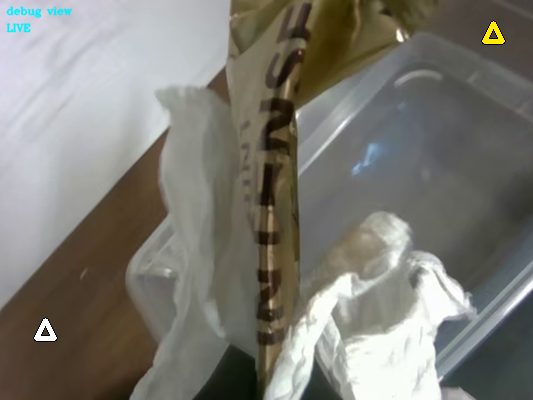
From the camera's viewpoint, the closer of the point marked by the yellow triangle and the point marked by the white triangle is the point marked by the yellow triangle.
